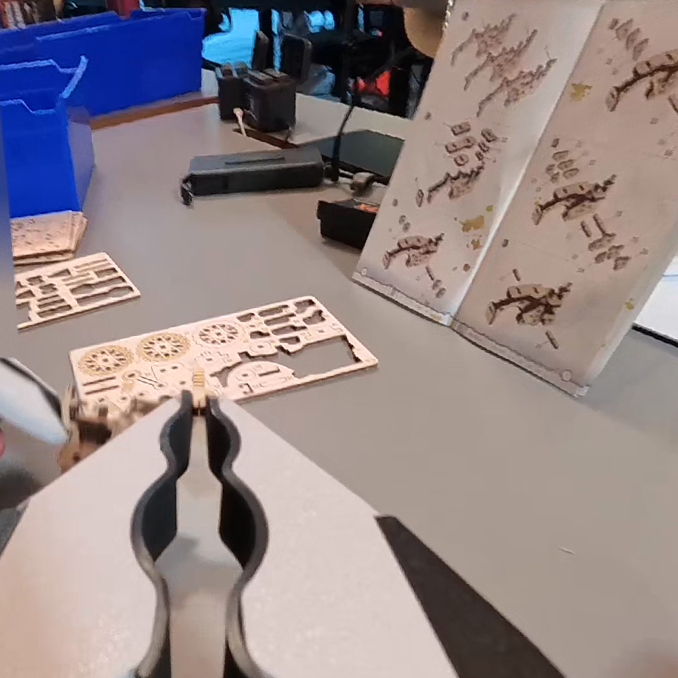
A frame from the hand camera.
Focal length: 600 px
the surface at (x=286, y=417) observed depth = 30.9 cm.
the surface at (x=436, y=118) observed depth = 41.1 cm.
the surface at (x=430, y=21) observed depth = 46.0 cm.
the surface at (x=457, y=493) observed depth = 26.9 cm.
